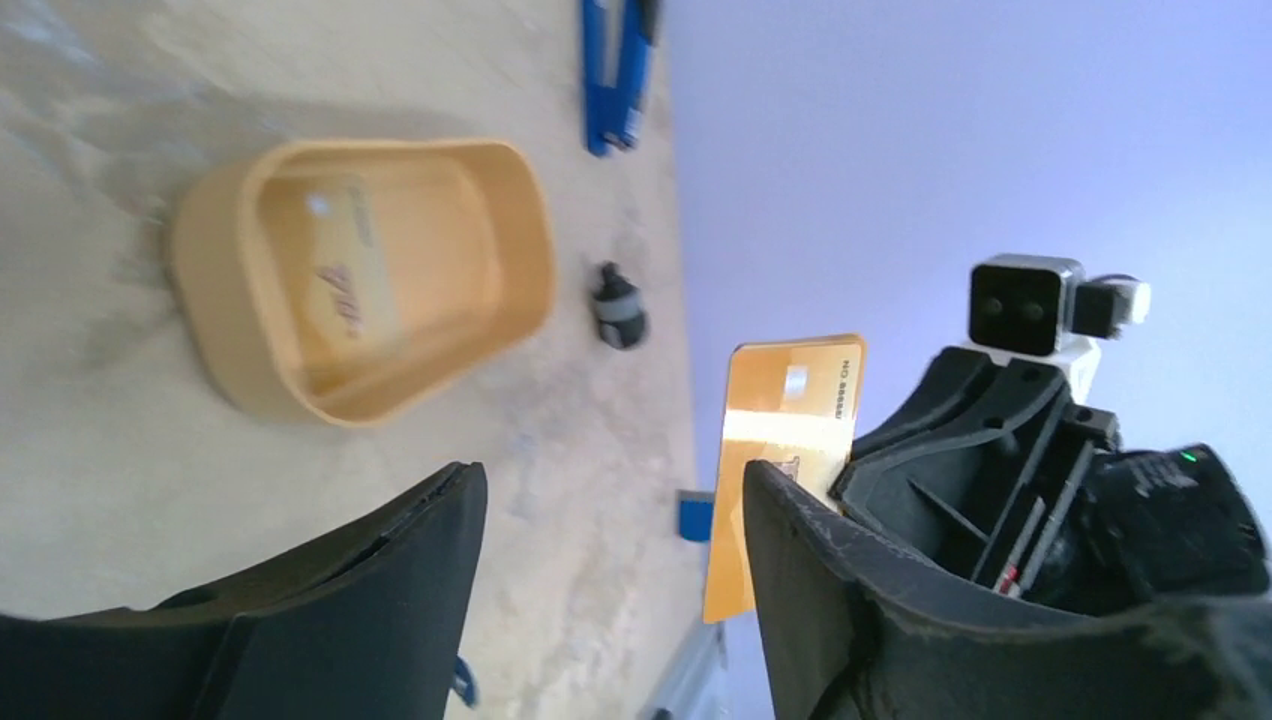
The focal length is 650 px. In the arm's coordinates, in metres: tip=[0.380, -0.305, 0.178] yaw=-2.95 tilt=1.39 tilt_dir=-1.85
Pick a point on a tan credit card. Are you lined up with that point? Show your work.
Tan credit card: pixel (792, 393)
Spot straight below the gripper: (154, 485)
Gap right in the picture ≈ 0.055 m
Gap up in the picture ≈ 0.027 m
Picture right, in the arm's axes = (cos(yaw), sin(yaw)) = (cos(-2.95), sin(-2.95)) = (-0.982, -0.190)
Picture up, in the arm's axes = (-sin(yaw), cos(yaw)) = (0.190, -0.982)
Move = gap right · picture right + gap up · picture up = 0.055 · (-0.982, -0.190) + 0.027 · (0.190, -0.982) = (-0.049, -0.037) m
Goal = tip + move = (0.380, -0.305) + (-0.049, -0.037) = (0.331, -0.342) m
Distance to move = √((-0.049)² + (-0.037)²) = 0.061 m
Lined up (within 0.02 m)? 0.061 ≥ 0.02, so no
